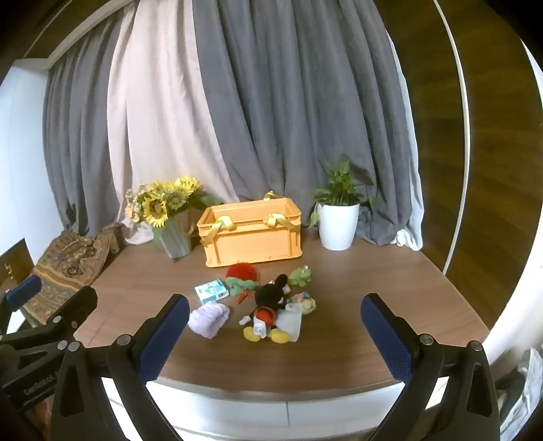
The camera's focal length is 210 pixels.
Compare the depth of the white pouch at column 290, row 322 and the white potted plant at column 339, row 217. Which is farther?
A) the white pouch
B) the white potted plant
B)
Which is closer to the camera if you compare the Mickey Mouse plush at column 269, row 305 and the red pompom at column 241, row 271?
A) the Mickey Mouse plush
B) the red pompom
A)
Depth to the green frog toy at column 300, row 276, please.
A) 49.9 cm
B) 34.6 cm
A)
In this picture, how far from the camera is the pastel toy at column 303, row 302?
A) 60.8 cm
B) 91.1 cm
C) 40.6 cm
C)
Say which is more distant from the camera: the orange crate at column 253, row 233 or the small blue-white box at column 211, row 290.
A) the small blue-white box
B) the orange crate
B)
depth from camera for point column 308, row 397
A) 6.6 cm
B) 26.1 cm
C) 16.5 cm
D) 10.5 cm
B)
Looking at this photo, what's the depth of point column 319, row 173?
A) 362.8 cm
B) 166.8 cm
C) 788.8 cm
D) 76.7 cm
D)
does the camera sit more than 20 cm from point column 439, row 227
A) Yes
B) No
A)
